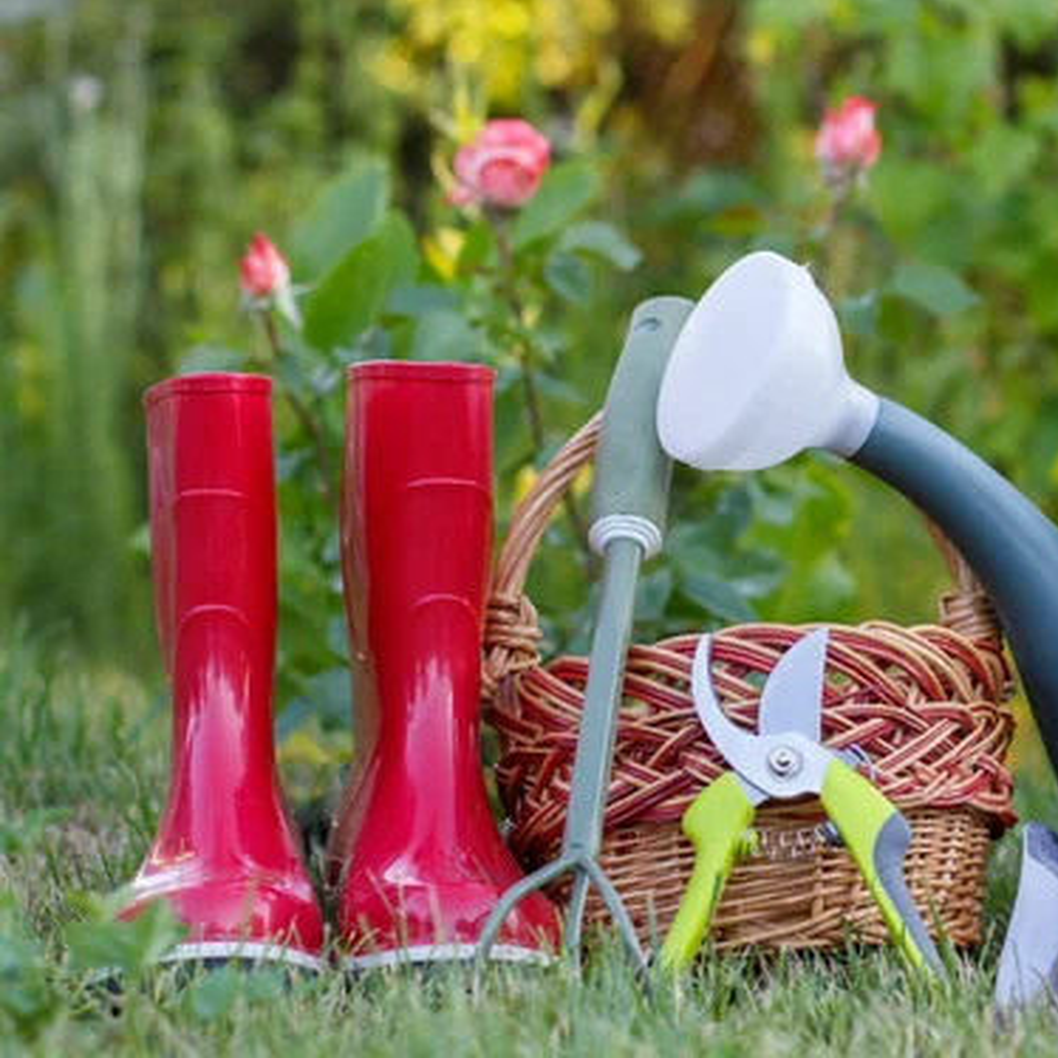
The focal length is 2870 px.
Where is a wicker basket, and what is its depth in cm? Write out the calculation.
Position in the image: (671, 753)
Edges: (485, 697), (1011, 810)
Size in pixels = sqrt((1011 - 485)^2 + (810 - 697)^2) = 538 px
True size ≈ 30.2 cm
Depth = focal length * true size / size in pixels = 2870 * 30.2 / 538 = 161.1 cm
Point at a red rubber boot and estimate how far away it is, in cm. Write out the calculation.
Position in the image: (422, 674)
Edges: (411, 363), (428, 957)
Size in pixels = sqrt((428 - 411)^2 + (957 - 363)^2) = 594 px
True size ≈ 33.0 cm
Depth = focal length * true size / size in pixels = 2870 * 33.0 / 594 = 159.4 cm
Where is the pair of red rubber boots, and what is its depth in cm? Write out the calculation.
Position in the image: (400, 680)
Edges: (349, 374), (349, 968)
Size in pixels = 968 - 374 = 594 px
True size ≈ 32.6 cm
Depth = focal length * true size / size in pixels = 2870 * 32.6 / 594 = 157.5 cm
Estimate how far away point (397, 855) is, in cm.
154.6
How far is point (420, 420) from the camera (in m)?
1.593
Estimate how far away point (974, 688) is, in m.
1.662
